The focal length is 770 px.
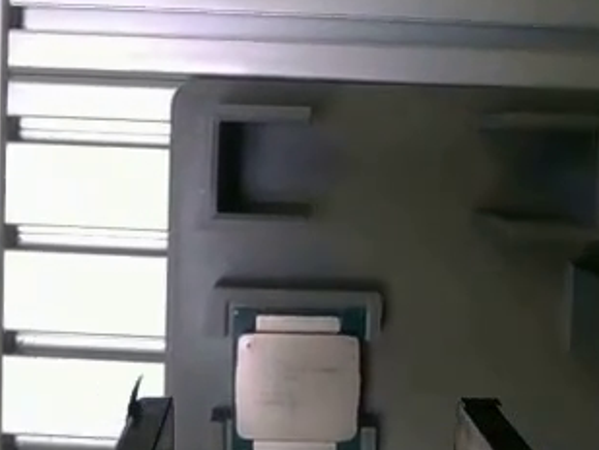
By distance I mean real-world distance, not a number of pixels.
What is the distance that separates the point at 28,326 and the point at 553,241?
0.634 ft

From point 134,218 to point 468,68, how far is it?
13.1 cm

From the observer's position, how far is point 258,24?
271mm

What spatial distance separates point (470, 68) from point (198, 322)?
0.132 meters

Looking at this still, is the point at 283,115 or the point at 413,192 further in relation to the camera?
the point at 413,192

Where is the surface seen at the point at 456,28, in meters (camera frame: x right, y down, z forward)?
(0.056, -0.070, 0.273)

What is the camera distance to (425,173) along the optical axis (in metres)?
0.273

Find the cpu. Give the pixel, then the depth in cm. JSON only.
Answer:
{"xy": [297, 383], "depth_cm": 26.4}

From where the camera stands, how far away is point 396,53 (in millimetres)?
272

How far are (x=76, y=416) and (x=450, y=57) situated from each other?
0.624 feet

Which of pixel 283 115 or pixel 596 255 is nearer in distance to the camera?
pixel 283 115

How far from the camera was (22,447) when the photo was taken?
28.7 centimetres

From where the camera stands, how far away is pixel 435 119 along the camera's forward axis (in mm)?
271

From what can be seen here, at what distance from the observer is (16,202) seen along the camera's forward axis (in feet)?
0.902

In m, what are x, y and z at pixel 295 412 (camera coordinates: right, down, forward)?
(-0.002, 0.064, 0.266)

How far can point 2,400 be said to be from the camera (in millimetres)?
284

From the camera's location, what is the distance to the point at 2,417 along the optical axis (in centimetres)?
28.5
